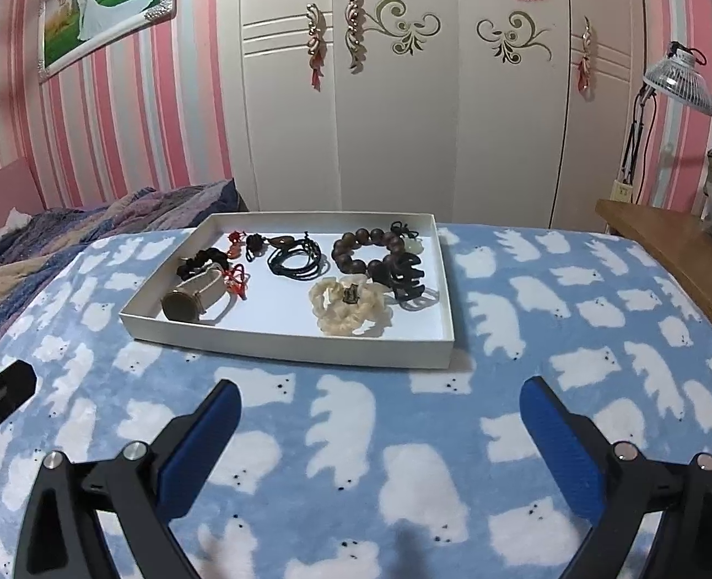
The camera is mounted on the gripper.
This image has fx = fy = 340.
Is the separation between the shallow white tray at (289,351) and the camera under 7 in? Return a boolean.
false
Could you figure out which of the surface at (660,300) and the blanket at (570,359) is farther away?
the surface at (660,300)
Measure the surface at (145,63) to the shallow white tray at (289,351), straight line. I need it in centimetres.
204.8 cm
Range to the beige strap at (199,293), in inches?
12.4 in
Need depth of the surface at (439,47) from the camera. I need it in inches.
33.4 in
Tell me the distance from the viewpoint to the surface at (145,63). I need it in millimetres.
1325 mm
